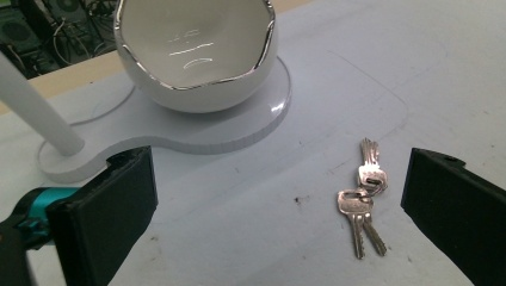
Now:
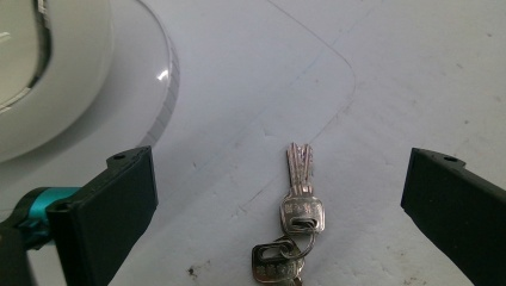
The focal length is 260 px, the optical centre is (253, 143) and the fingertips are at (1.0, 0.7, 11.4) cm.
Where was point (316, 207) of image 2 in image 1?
[382, 174]
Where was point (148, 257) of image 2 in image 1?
[269, 188]
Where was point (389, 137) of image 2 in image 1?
[433, 147]
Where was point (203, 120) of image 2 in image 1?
[306, 120]
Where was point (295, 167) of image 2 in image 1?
[367, 153]
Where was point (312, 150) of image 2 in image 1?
[378, 145]
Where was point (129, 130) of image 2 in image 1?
[259, 119]
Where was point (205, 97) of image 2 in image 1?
[308, 108]
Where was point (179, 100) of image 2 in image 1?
[290, 108]
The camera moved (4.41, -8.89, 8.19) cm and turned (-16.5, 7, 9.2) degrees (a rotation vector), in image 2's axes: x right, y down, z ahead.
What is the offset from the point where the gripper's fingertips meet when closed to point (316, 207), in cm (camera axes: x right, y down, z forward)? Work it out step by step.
Match in image 1: (382, 174)
Lens distortion: small
Corrected for the turn = (382, 174) rotated by (16.5, -7, -9.2) degrees = (344, 81)
Disparity in y = 81 − 207 = -126 px
Pixels from centre = 81 − 143 = -62 px
Depth = (focal length × move down − pixels from centre × move ahead) / disparity = (260 × (-8.89) − (-62) × 8.19) / (-126) = (-2311.4 − (-507.78)) / (-126) = -1803.62 / (-126) = 14.3 cm
Right of the camera = (x − centre x) × depth / focal length = (316 − 253) × 14.3 / 260 = 3.5 cm
Down from the camera = (y − centre y) × depth / focal length = (207 − 143) × 14.3 / 260 = 3.5 cm
Offset = (right, down, depth) − fingertips = (3.5, 3.5, 14.3) − (1.0, 0.7, 11.4) = (2.5, 2.8, 2.9) cm
Between the fingers? no
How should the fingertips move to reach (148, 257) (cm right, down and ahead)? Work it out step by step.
Match in image 1: (269, 188)
Lens distortion: small
Corrected for the turn = (269, 188) rotated by (16.5, -7, -9.2) degrees = (238, 112)
Disparity in y = 112 − 257 = -145 px
Pixels from centre = 112 − 143 = -31 px
Depth = (focal length × move down − pixels from centre × move ahead) / disparity = (260 × (-8.89) − (-31) × 8.19) / (-145) = (-2311.4 − (-253.89)) / (-145) = -2057.51 / (-145) = 14.2 cm
Right of the camera = (x − centre x) × depth / focal length = (148 − 253) × 14.2 / 260 = -5.7 cm
Down from the camera = (y − centre y) × depth / focal length = (257 − 143) × 14.2 / 260 = 6.2 cm
Offset = (right, down, depth) − fingertips = (-5.7, 6.2, 14.2) − (1.0, 0.7, 11.4) = (-6.7, 5.5, 2.8) cm
Between the fingers? no
